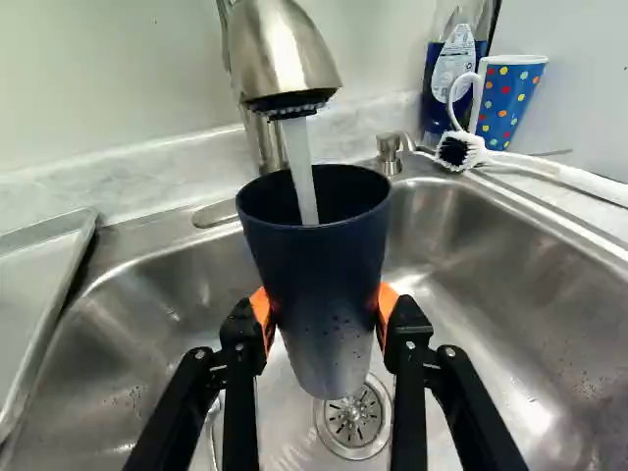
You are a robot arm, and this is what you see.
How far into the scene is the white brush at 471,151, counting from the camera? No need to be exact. 35 cm.
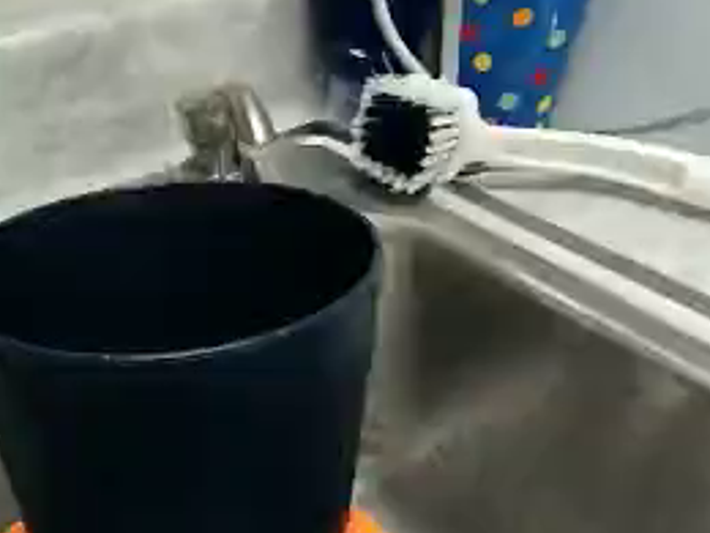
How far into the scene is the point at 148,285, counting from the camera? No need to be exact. 16 cm.
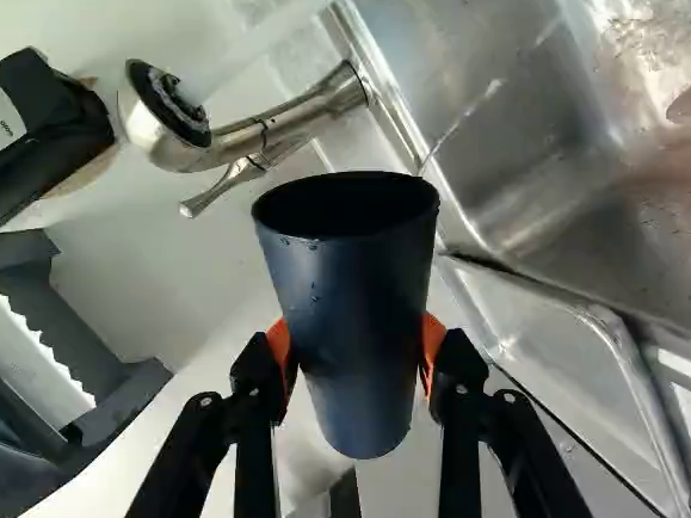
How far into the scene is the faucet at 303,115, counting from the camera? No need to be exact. 32 cm.
